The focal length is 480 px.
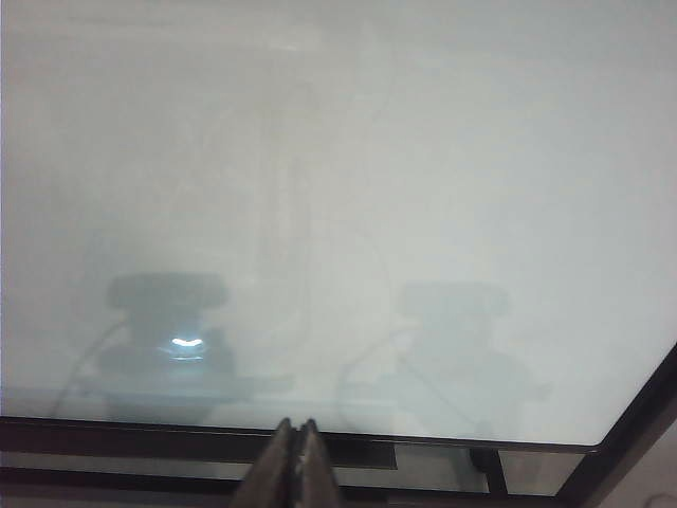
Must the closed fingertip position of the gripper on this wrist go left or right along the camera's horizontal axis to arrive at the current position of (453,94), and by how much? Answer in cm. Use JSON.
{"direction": "right", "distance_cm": 7.5}

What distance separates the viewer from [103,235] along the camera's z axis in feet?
1.125

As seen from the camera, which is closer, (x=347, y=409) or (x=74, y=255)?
(x=74, y=255)

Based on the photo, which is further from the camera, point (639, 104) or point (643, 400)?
point (643, 400)

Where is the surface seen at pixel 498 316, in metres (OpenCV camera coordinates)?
(0.134, 0.056, 0.420)

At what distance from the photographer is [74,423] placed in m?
0.462

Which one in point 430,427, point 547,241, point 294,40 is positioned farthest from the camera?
point 430,427

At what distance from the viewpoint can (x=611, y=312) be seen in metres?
0.429

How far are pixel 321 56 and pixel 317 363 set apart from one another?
0.884ft

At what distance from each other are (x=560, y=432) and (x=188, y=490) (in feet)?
1.317

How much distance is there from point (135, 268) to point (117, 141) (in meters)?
0.103

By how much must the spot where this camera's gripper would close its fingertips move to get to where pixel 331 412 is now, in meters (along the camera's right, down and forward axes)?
(-0.004, 0.124, 0.390)

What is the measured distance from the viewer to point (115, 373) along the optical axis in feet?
1.410

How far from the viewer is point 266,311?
0.398m

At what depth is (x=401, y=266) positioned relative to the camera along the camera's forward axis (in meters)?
0.378

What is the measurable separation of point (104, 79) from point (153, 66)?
3.0 centimetres

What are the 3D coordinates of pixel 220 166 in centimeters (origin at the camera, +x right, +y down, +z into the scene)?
(-8.1, -5.6, 31.6)

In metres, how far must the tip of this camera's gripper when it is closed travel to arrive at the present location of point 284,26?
0.234

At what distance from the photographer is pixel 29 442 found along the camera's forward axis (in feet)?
1.472

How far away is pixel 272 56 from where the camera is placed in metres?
0.274

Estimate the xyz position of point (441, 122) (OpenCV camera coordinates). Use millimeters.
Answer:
(62, -83, 306)

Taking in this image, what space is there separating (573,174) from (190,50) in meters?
0.261

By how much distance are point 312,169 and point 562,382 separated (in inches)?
13.55

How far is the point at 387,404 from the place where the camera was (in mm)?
484

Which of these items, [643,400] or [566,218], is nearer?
[566,218]

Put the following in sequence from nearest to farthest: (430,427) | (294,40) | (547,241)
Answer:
(294,40) < (547,241) < (430,427)

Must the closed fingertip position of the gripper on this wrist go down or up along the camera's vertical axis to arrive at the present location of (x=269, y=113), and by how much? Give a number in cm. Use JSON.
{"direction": "up", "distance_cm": 12.2}
